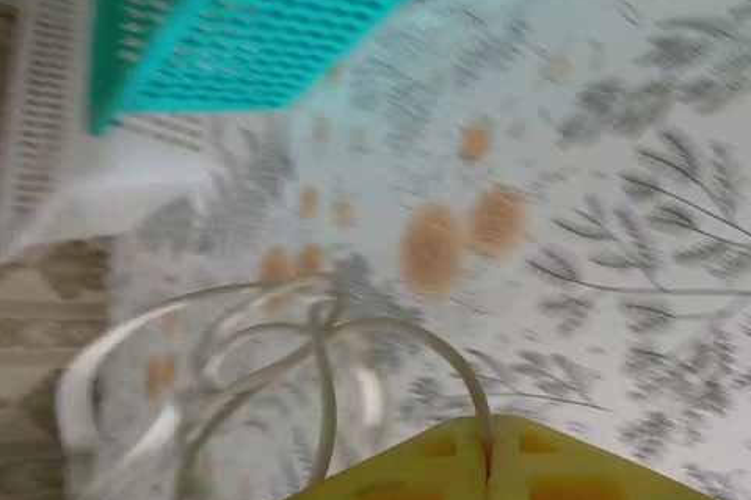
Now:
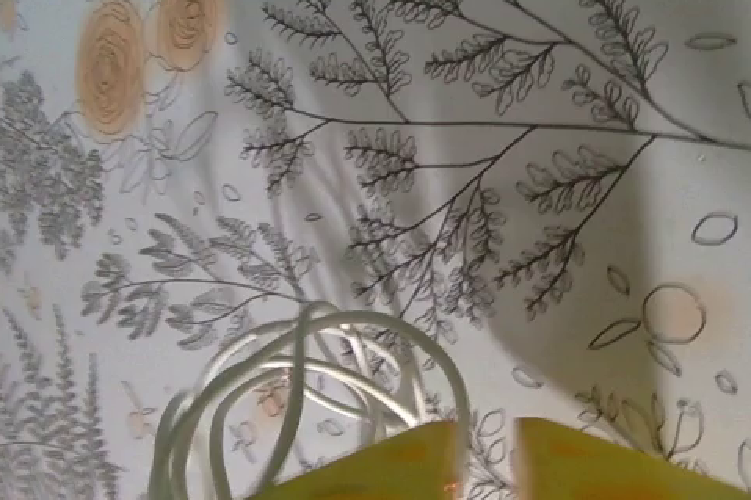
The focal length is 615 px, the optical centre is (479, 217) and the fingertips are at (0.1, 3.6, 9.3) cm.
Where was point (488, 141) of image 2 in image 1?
[718, 302]
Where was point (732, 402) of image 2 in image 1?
out of view
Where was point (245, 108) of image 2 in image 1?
[540, 280]
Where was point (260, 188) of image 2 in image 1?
[554, 331]
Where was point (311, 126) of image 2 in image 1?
[591, 292]
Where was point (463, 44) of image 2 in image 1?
[697, 245]
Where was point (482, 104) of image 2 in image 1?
[713, 280]
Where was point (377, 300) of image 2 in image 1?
[644, 401]
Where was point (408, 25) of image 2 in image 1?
[659, 233]
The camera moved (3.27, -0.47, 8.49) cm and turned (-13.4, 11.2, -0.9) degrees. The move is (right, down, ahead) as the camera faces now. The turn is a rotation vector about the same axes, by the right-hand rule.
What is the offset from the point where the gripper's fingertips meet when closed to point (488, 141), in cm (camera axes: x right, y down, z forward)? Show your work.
Same point in image 1: (718, 302)
Lens distortion: small
Without the rotation = (718, 302) rotated by (13.4, -11.2, 0.9) degrees = (586, 159)
Disparity in x = 586 - 488 = 98 px
Pixels from centre = 586 - 479 = 107 px
Depth = (focal length · move right - pixels from centre · move ahead) / disparity = (615 · 3.27 - 107 · 8.49) / 98 = (2011.05 - 908.43) / 98 = 1102.62 / 98 = 11.3 cm
Right of the camera = (x - centre x) · depth / focal length = (488 - 479) · 11.3 / 615 = 0.2 cm
Down from the camera = (y - centre y) · depth / focal length = (141 - 217) · 11.3 / 615 = -1.4 cm
From the fingertips = (right, down, depth) - fingertips = (0.2, -1.4, 11.3) - (0.1, 3.6, 9.3) = (0.1, -5.0, 2.0) cm
Between the fingers? no
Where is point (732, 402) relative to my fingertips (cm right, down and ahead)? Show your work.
Same point in image 1: out of view, so can't triangulate
Estimated depth ≈ 8.5 cm
Right of the camera = (x - centre x) · depth / focal length = (732 - 479) · 8.5 / 615 = 3.5 cm
Down from the camera = (y - centre y) · depth / focal length = (402 - 217) · 8.5 / 615 = 2.6 cm
From the fingertips = (right, down, depth) - fingertips = (3.5, 2.6, 8.5) - (0.1, 3.6, 9.3) = (3.4, -1.0, -0.8) cm
Between the fingers? maybe
